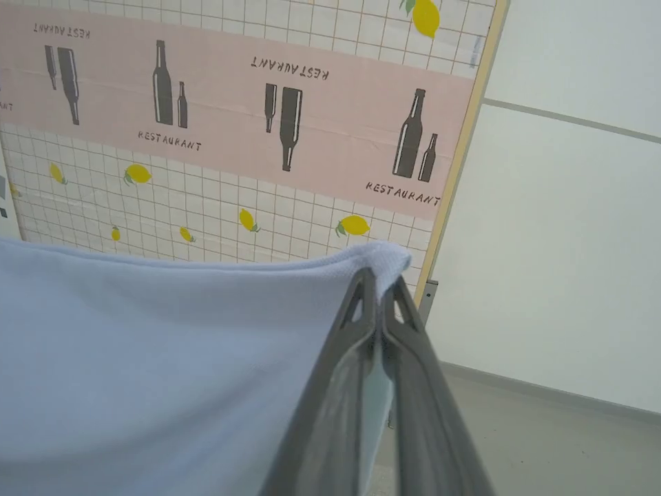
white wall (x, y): x=614, y=242
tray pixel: not visible
